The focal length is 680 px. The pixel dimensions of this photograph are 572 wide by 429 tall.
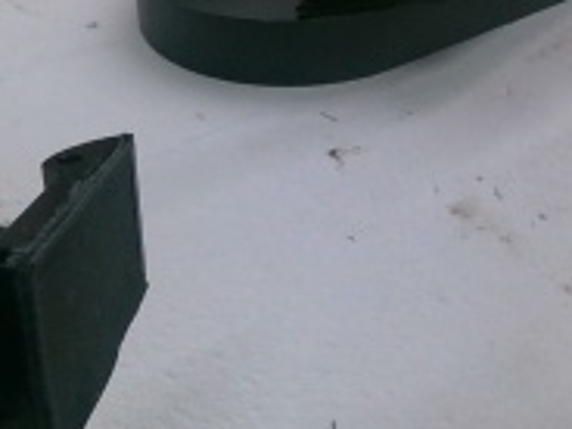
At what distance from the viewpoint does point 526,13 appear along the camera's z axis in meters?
0.325

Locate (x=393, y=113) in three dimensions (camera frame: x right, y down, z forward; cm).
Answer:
(4.3, -4.0, 26.6)

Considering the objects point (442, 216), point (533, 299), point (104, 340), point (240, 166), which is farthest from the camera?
point (240, 166)

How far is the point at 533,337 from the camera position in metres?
0.183

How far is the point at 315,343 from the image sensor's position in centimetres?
18.4

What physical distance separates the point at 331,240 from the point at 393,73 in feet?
0.355

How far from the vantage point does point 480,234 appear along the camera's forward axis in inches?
8.41

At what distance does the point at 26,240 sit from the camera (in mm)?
77

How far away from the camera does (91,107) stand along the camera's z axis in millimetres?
274

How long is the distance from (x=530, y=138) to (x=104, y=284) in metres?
0.200

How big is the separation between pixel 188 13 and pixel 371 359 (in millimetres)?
164

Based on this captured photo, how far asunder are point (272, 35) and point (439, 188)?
9.2 centimetres

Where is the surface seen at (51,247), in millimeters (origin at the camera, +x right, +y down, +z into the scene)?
(-26, 4, 78)

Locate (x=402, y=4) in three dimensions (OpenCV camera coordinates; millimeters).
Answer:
(48, -86, 271)

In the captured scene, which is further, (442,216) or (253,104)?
(253,104)

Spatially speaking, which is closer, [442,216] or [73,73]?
[442,216]

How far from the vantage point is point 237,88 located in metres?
0.282

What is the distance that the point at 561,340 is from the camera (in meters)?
0.182

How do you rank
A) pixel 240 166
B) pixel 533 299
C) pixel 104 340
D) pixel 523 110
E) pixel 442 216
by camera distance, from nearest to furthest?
pixel 104 340 → pixel 533 299 → pixel 442 216 → pixel 240 166 → pixel 523 110

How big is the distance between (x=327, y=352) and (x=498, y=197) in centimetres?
8.6

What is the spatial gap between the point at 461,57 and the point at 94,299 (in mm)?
248

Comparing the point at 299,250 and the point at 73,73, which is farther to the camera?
the point at 73,73

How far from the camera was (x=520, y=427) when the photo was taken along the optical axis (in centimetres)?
16.4
